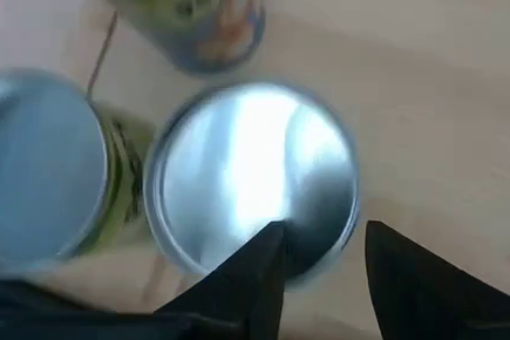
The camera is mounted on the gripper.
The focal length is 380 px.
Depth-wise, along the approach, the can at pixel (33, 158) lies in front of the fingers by 0.02 m.
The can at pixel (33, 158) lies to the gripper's left.
